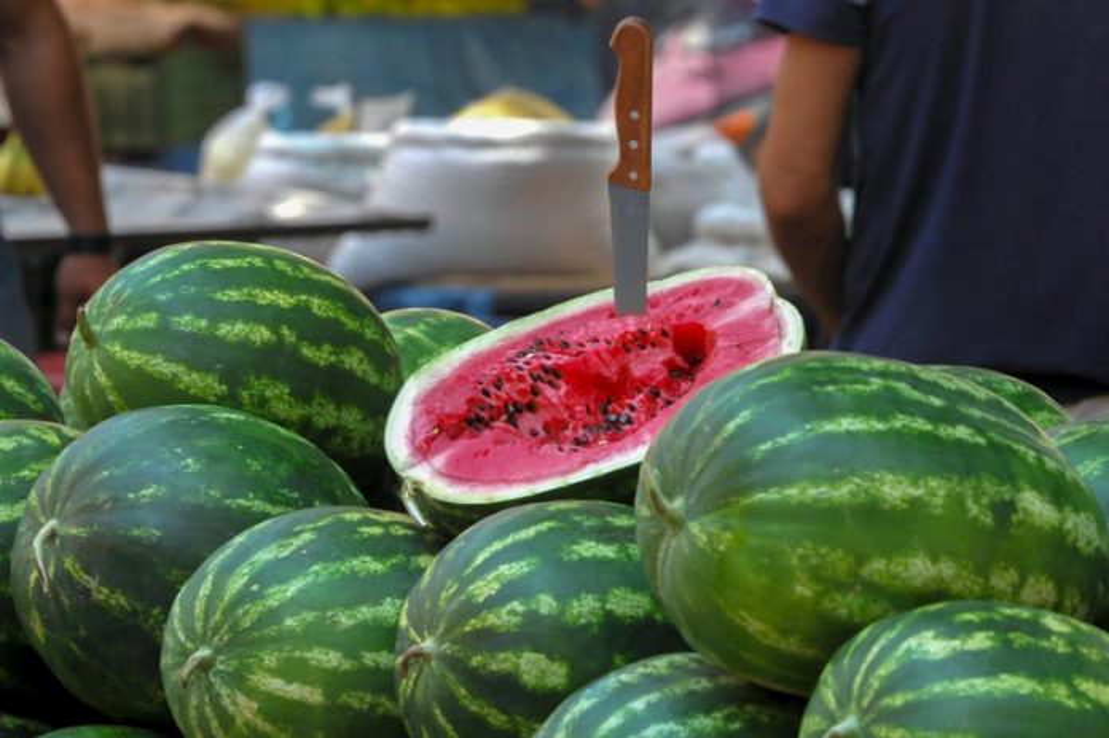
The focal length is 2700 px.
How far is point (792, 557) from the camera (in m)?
1.61
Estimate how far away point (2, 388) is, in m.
2.29
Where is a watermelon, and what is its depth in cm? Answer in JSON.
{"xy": [574, 392], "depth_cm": 207.3}
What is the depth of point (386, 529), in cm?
194.2
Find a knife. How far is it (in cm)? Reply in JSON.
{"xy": [631, 163], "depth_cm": 199.7}
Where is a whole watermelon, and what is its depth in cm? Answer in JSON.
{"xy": [148, 536], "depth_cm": 195.8}
